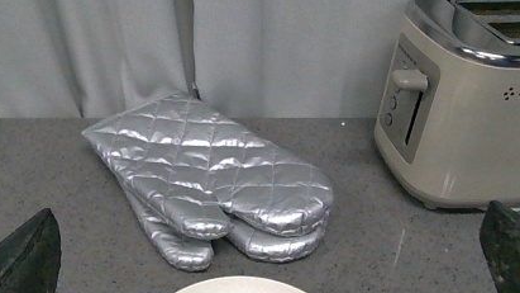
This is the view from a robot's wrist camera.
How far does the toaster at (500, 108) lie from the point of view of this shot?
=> 44.5 cm
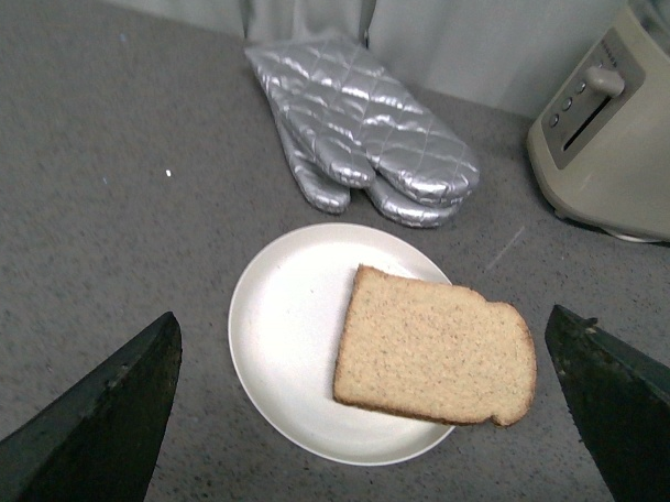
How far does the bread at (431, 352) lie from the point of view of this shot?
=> 31.8 cm
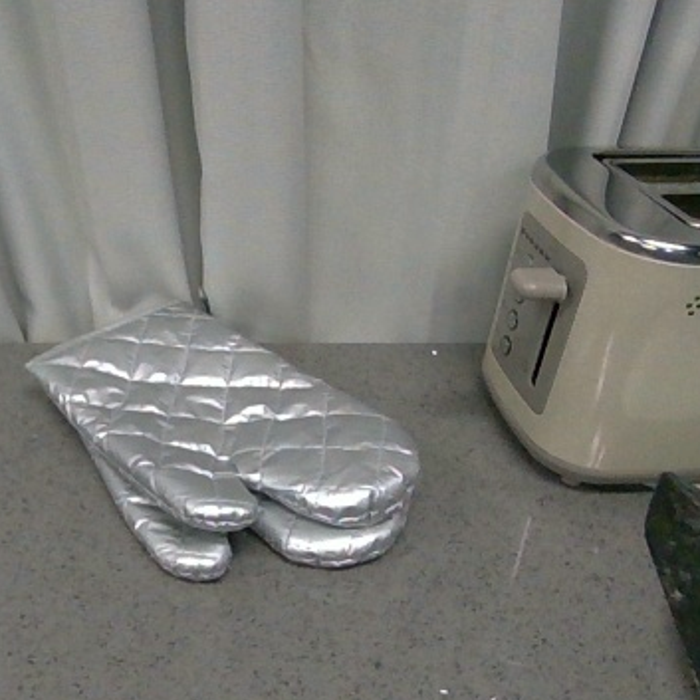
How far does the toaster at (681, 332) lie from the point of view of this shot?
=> 44.7 cm
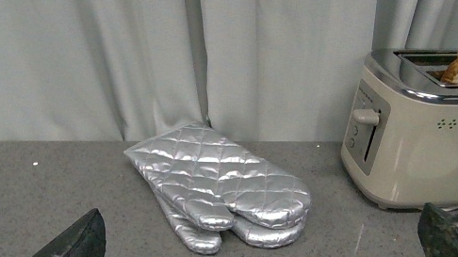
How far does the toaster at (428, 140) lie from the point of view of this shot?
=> 45.1 cm
